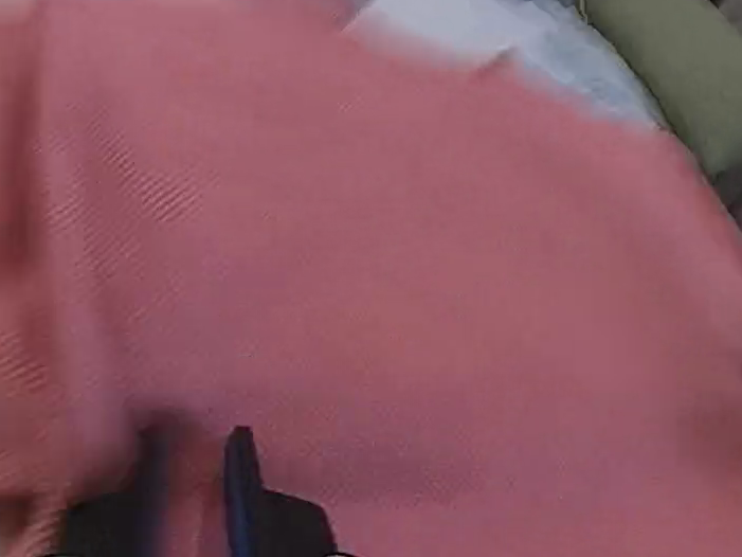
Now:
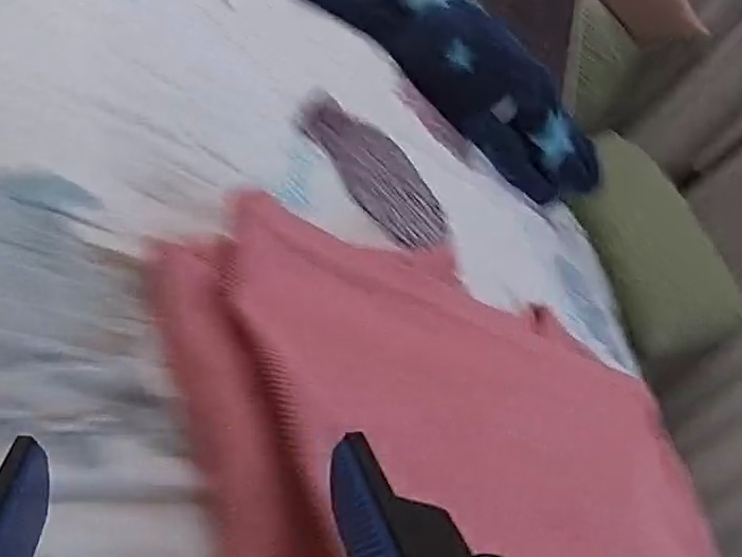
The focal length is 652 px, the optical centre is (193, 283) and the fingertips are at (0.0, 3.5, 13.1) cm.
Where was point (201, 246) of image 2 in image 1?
out of view
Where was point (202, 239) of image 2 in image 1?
[2, 15]
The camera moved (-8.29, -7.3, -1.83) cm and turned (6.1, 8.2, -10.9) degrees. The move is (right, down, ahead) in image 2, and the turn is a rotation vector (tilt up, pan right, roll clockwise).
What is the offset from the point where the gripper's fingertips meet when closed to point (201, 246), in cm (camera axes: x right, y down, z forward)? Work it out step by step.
Match in image 1: out of view, so can't triangulate
Estimated depth ≈ 22.4 cm
Right of the camera = (x - centre x) * depth / focal length = (201 - 193) * 22.4 / 652 = 0.3 cm
Down from the camera = (y - centre y) * depth / focal length = (246 - 283) * 22.4 / 652 = -1.3 cm
Offset = (right, down, depth) - fingertips = (0.3, -1.3, 22.4) - (0.0, 3.5, 13.1) = (0.3, -4.8, 9.3) cm
Between the fingers? no
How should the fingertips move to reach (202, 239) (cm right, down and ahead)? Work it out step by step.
Match in image 1: (2, 15)
Lens distortion: noticeable, but triangulation still works here
Without the rotation = (2, 15) rotated by (-6.1, -8.2, 10.9) degrees = (-44, 42)
Parallax in x = -44 - 202 = -246 px
Pixels from centre = -44 - 193 = -237 px
Depth = (focal length * move right - pixels from centre * move ahead) / parallax = (652 * (-8.29) - (-237) * (-1.83)) / (-246) = (-5405.08 - 433.71) / (-246) = -5838.79 / (-246) = 23.7 cm
Right of the camera = (x - centre x) * depth / focal length = (202 - 193) * 23.7 / 652 = 0.3 cm
Down from the camera = (y - centre y) * depth / focal length = (239 - 283) * 23.7 / 652 = -1.6 cm
Offset = (right, down, depth) - fingertips = (0.3, -1.6, 23.7) - (0.0, 3.5, 13.1) = (0.3, -5.1, 10.6) cm
Between the fingers? no
